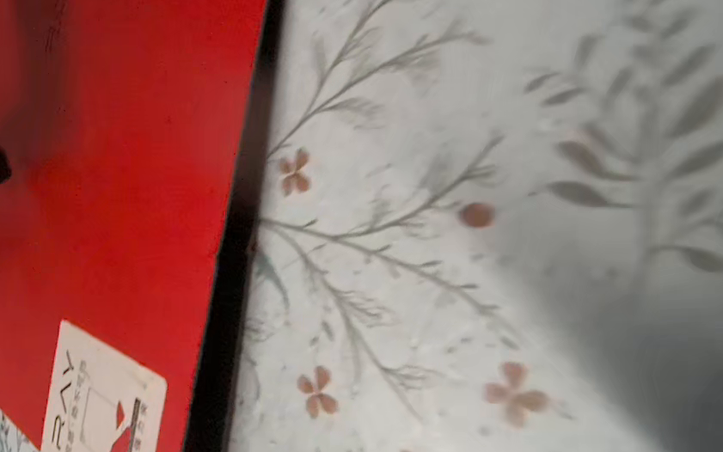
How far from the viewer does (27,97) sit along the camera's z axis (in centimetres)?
28.6

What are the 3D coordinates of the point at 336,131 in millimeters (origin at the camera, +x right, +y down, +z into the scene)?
(-9, -25, 173)

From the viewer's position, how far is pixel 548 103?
14.2 centimetres

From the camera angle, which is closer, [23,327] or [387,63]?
[387,63]

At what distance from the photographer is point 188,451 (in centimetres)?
19.5

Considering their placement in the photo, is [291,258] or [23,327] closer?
[291,258]

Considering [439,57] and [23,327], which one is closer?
[439,57]

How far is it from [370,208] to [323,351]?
1.60 inches

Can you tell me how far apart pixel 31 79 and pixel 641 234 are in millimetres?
286

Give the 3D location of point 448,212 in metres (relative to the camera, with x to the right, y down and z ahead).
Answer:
(0.019, -0.003, 0.152)

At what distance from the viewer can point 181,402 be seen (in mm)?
180

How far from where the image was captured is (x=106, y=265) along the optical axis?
21.8 cm

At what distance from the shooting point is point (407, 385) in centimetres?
15.4

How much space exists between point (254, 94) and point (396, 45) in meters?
0.052

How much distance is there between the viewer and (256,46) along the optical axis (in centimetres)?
18.4

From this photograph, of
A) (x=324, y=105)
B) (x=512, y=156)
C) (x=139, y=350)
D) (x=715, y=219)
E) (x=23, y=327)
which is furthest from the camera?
(x=23, y=327)

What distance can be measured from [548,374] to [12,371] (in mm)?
244

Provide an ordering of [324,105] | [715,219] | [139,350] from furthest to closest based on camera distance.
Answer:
1. [139,350]
2. [324,105]
3. [715,219]

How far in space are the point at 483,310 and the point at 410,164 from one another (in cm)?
3.9

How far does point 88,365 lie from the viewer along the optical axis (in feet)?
0.706

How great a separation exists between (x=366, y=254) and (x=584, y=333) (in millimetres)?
54

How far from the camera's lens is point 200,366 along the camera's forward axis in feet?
0.646

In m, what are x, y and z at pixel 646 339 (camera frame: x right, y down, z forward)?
(0.050, 0.020, 0.128)
